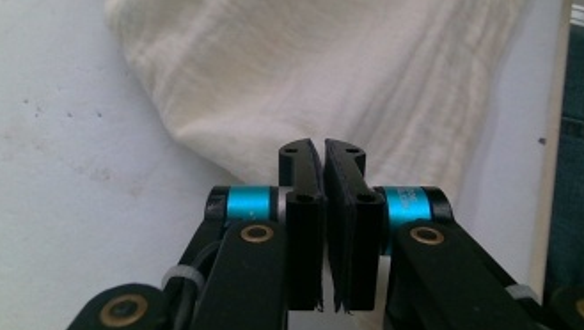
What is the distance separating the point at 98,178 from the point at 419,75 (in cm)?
14.0

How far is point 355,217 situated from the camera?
77 mm

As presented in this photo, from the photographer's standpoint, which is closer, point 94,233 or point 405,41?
point 94,233

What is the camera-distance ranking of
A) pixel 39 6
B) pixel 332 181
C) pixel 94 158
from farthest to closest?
pixel 39 6
pixel 94 158
pixel 332 181

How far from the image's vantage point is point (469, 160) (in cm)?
15.0

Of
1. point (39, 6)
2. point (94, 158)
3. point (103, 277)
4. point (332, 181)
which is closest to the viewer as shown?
point (332, 181)

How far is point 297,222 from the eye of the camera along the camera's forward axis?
79mm

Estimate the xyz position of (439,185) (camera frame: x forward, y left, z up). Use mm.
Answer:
(142, -53, -7)

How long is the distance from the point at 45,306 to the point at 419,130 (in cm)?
14.9

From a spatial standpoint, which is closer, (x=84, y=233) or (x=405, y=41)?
(x=84, y=233)

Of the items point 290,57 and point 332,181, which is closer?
point 332,181

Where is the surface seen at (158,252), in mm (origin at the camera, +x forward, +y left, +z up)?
(135, 47, -31)

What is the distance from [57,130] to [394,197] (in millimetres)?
151

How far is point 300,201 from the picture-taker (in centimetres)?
8.2

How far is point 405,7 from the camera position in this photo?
187 mm

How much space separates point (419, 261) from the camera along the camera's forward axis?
6.5 cm

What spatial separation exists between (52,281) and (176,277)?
9.4 centimetres

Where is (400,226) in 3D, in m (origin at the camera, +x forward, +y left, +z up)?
(0.075, -0.021, -0.012)

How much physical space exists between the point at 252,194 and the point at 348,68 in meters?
0.103

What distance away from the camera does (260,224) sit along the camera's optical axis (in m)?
0.074

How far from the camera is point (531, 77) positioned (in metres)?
0.170

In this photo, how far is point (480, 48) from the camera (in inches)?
6.98

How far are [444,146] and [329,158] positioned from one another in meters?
0.070
